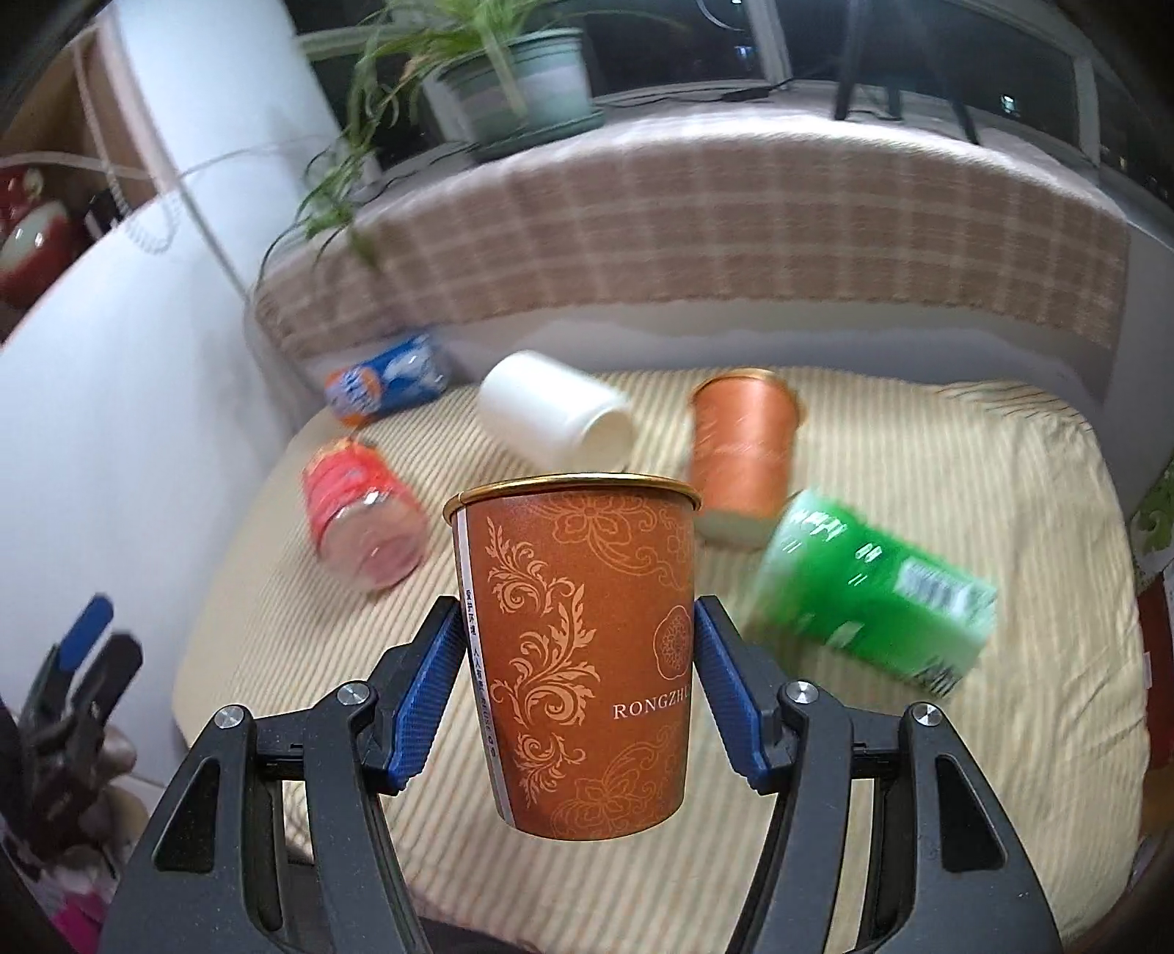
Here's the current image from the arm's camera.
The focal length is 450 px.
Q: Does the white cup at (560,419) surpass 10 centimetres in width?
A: no
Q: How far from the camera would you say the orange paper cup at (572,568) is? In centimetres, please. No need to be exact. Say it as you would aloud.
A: nine centimetres
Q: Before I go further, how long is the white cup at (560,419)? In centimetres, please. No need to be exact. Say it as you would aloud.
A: eleven centimetres
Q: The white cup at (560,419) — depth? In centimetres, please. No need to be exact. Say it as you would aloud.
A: twenty-six centimetres
